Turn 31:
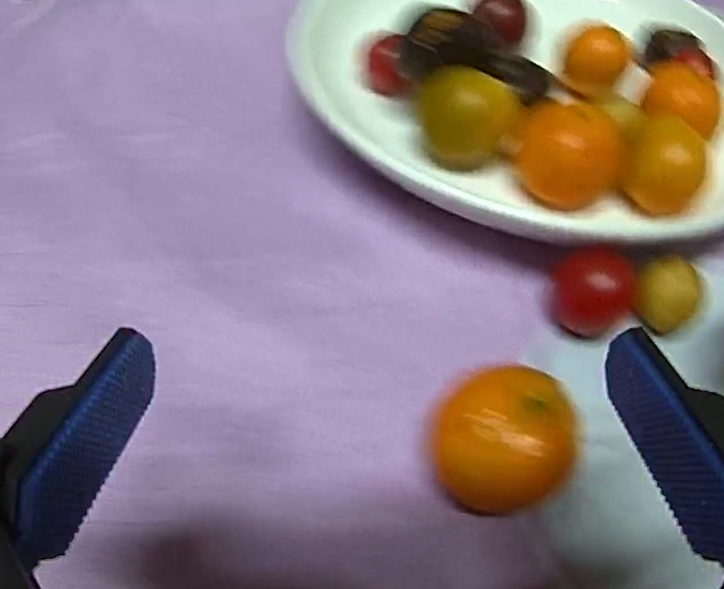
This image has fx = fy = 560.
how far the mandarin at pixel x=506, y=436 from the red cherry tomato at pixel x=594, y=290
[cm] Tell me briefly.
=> ~6.3 cm
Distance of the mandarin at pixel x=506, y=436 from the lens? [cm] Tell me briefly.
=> Looks like 13.9 cm.
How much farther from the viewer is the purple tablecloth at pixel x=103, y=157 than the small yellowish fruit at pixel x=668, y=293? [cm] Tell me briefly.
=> 6.1 cm more distance.
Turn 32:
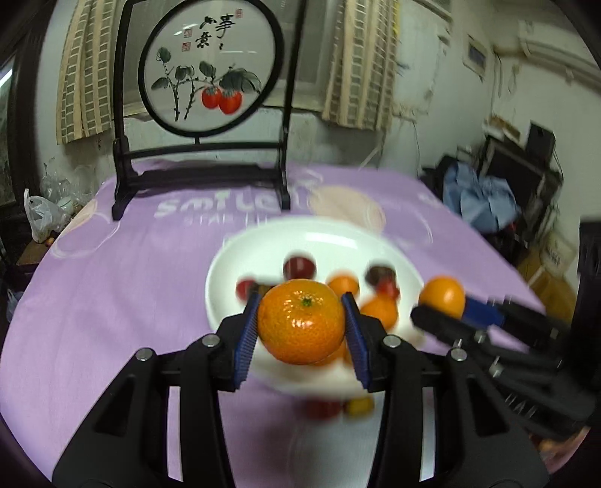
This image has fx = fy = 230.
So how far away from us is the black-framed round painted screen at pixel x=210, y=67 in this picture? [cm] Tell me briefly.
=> Somewhere near 29.6 cm.
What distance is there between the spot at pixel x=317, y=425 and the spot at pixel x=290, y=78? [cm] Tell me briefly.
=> Somewhere around 49.3 cm.
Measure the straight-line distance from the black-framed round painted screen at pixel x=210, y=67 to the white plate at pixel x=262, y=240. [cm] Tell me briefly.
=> Just about 31.5 cm.
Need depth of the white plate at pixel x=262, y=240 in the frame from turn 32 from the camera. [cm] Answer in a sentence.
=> It's 31.2 cm away.
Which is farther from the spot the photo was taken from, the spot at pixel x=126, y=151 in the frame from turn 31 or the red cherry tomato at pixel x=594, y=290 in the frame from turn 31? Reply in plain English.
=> The spot at pixel x=126, y=151 in the frame from turn 31, I'd say.
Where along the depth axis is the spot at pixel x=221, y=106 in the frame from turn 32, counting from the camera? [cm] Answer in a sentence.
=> It's 33.9 cm away.
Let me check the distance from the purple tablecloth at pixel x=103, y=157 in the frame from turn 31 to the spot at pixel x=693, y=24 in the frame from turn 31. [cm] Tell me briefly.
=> About 34.1 cm.
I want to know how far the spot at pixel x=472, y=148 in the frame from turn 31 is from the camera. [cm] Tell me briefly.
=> Somewhere near 20.8 cm.
